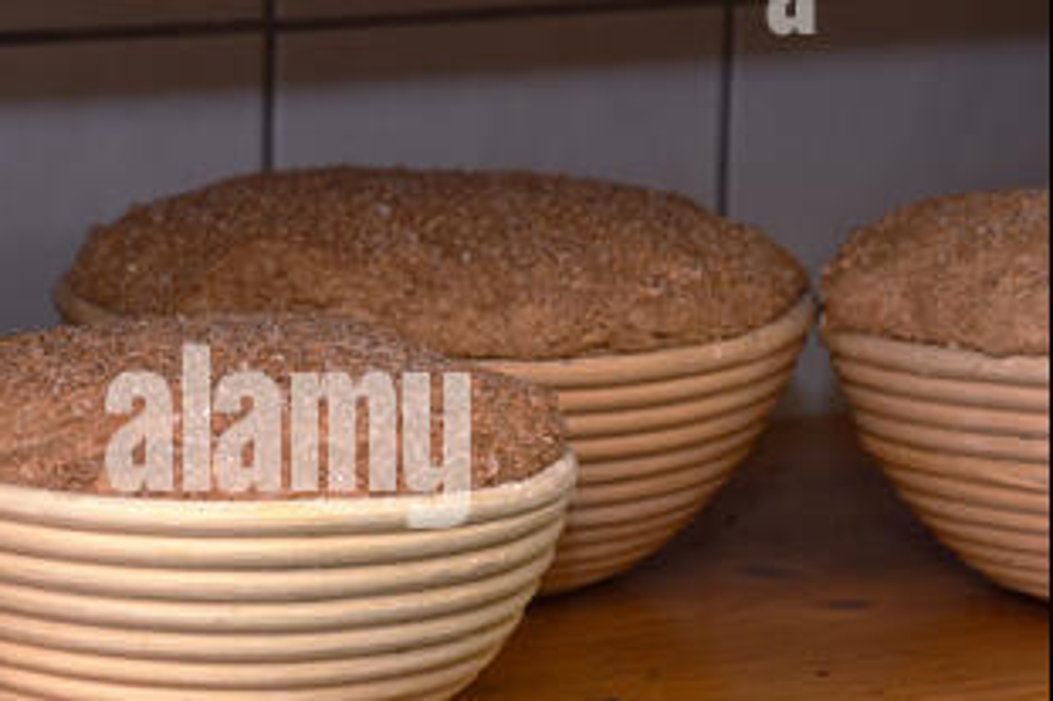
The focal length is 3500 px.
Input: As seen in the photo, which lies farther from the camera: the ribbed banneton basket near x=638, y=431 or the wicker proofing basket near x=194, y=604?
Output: That would be the ribbed banneton basket.
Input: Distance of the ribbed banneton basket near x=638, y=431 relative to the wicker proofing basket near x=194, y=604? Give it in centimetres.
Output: Straight line: 21.7 cm.
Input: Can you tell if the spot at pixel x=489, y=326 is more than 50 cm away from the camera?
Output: Yes.
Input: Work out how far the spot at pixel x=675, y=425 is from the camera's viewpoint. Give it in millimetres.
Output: That's 1152 mm.
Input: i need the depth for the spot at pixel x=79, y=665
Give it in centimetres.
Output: Looks like 100.4 cm.
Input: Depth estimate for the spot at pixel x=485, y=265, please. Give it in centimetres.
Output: It's roughly 113.4 cm from the lens.
